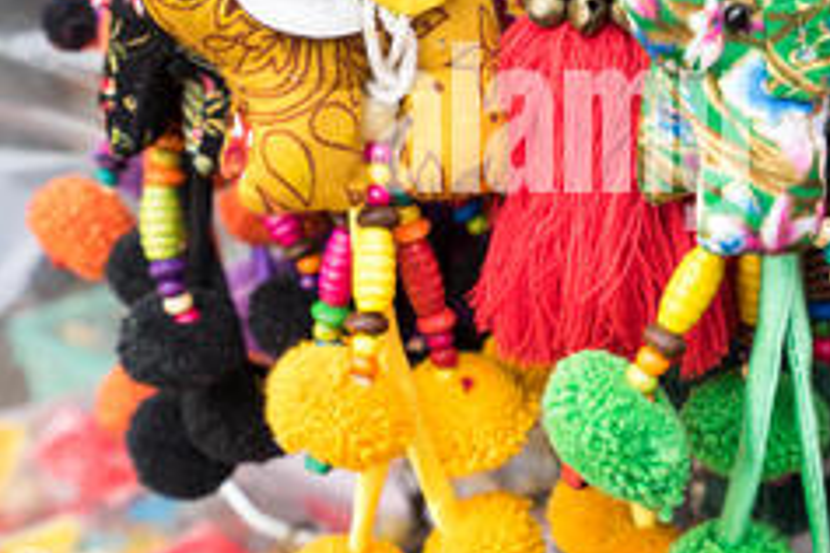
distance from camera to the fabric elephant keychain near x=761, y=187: 31.4 centimetres
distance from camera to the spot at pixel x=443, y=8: 35.0 centimetres
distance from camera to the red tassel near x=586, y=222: 34.3 centimetres
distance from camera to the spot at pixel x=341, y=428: 36.2 centimetres
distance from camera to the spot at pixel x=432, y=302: 38.1 centimetres
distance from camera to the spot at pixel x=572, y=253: 34.3 centimetres
